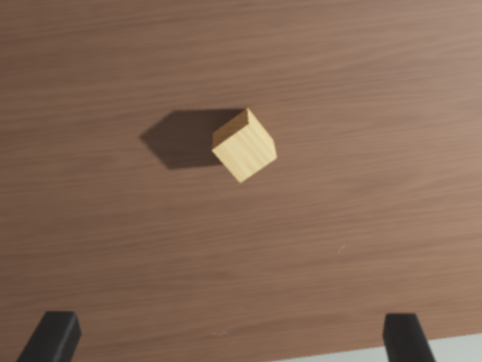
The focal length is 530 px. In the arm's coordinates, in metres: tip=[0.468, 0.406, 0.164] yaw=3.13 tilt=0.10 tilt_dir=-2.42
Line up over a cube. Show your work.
Cube: at (243, 145)
Going straight down, the gripper lands at: (227, 101)
Error right in the picture ≈ 0.008 m
Error up in the picture ≈ -0.017 m
Picture right, in the arm's axes = (cos(yaw), sin(yaw)) = (cos(3.13), sin(3.13)) = (-1.000, 0.012)
Picture up, in the arm's axes = (-sin(yaw), cos(yaw)) = (-0.012, -1.000)
Move = error right · picture right + error up · picture up = 0.008 · (-1.000, 0.012) + (-0.017) · (-0.012, -1.000) = (-0.008, 0.017) m
Goal = tip + move = (0.468, 0.406) + (-0.008, 0.017) = (0.460, 0.423) m
Length of the move = √((-0.008)² + 0.017²) = 0.019 m
Already lined up (within 0.02 m)? 0.019 < 0.02, so yes
